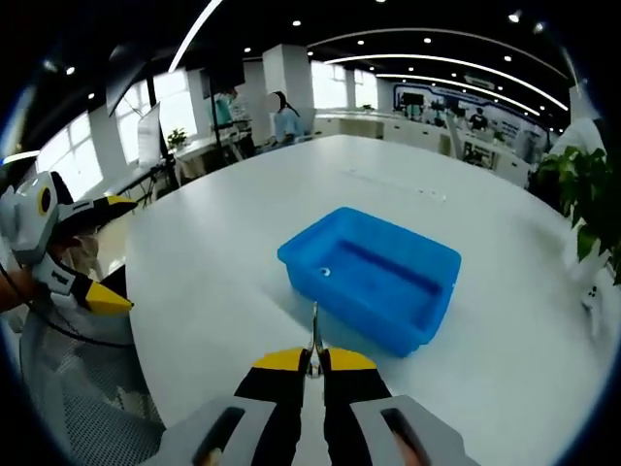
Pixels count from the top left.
**ok so the spot at 352,324 and the spot at 284,270, which one is further away from the camera in this shot**
The spot at 284,270.

**ok so the spot at 294,249 and the spot at 298,331, which one is further away from the camera in this shot**
The spot at 294,249.

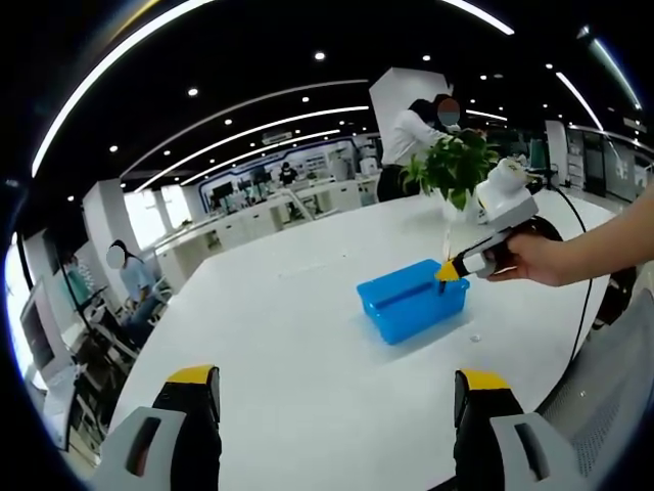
**ok so the plant near 455,170 and the spot at 361,320, which one is further away from the camera in this shot**
The plant near 455,170.

**ok so the spot at 387,281 and the spot at 463,136, which one is further away from the camera in this shot**
The spot at 463,136.

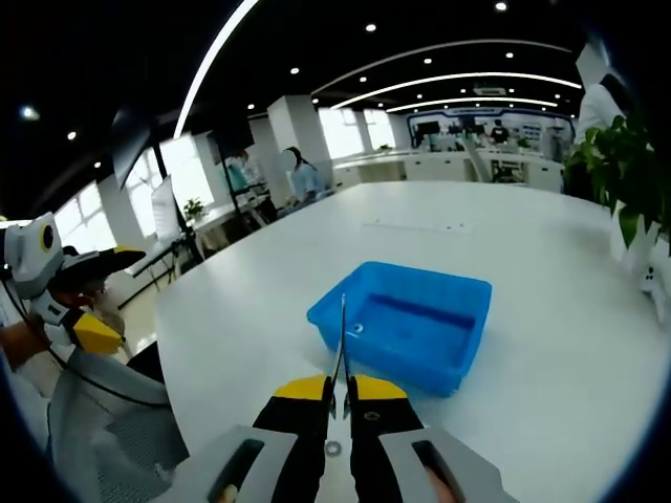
**ok so the white tabletop near 231,304 and the spot at 463,208, which one is further away from the camera in this shot**
The spot at 463,208.

**ok so the loose washer near 332,450 and the spot at 330,125, which one is further away from the camera in this shot**
The spot at 330,125.

